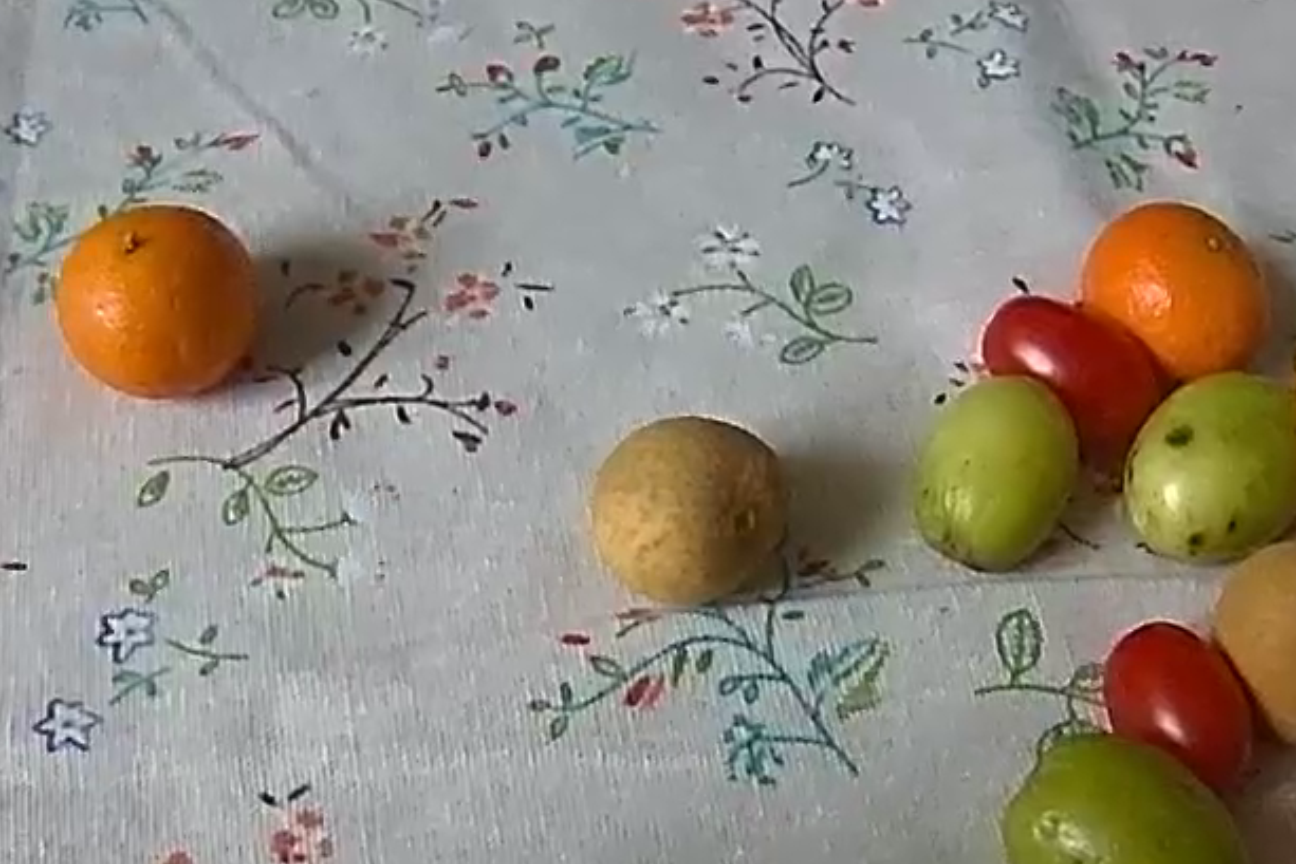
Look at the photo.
After a horizontal flip of this frame, like a selfie preview, where would the orange at (155, 294) appear: left or right? -> right
If this image were projected onto a see-through screen, is the orange at (155, 294) on the left or right for viewers on the projector's side? -> left
